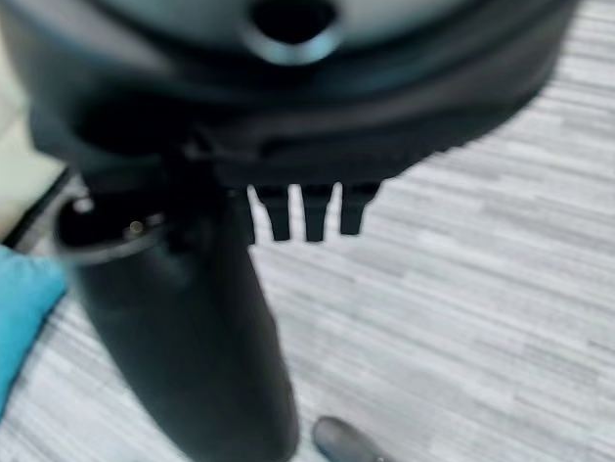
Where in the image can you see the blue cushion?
(21, 310)

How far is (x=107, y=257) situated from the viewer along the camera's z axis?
60 mm

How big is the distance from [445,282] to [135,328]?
0.669 meters

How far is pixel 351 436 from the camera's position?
52.8 cm

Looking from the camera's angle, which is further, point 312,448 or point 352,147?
point 312,448

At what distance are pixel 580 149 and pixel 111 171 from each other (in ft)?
3.355

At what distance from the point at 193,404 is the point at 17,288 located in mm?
831

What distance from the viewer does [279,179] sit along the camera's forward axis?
0.227 feet

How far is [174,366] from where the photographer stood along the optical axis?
73mm

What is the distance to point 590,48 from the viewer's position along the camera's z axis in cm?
90.0

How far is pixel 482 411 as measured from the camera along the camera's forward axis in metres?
0.521

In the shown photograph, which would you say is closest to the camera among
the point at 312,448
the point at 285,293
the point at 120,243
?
the point at 120,243

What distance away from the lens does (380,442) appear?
0.521 m

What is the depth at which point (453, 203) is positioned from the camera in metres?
0.724

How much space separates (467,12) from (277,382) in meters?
0.099

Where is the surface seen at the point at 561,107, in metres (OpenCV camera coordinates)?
(0.698, -0.339, 0.814)

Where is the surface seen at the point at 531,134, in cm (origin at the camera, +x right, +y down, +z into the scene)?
(59.2, -25.4, 78.6)

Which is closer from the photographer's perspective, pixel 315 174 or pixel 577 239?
pixel 315 174
